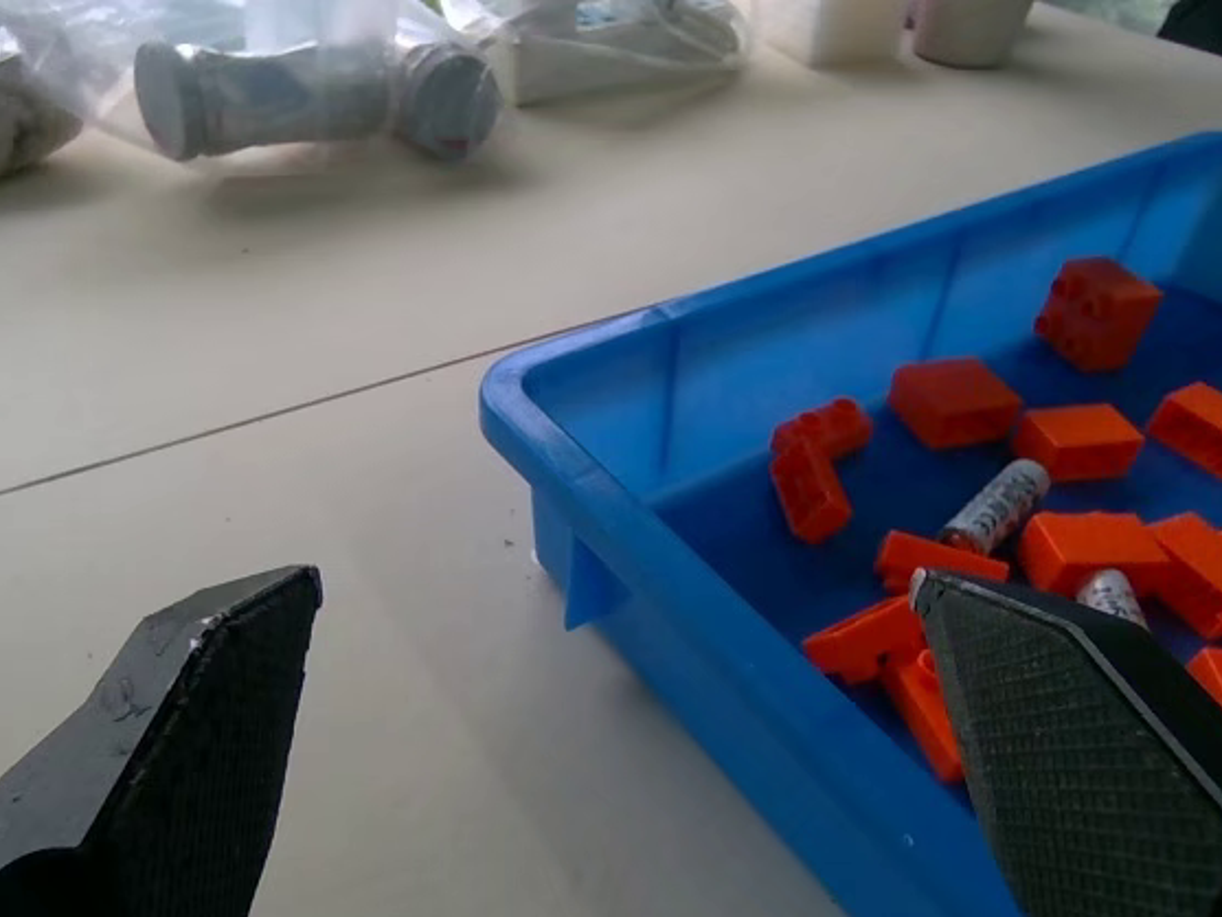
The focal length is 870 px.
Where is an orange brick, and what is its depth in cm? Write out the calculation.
Pixel: (1078, 444)
Edges: (1076, 406), (1082, 480)
Span in pixels = √((1082 - 1076)² + (480 - 406)²) = 74 px
Actual span ≈ 2.3 cm
Depth = focal length · actual span / span in pixels = 870 · 2.3 / 74 = 27.0 cm
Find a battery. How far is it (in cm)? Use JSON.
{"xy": [1010, 499], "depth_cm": 23.4}
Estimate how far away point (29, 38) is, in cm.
33.0
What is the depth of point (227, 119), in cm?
35.7
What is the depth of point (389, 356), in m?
0.295
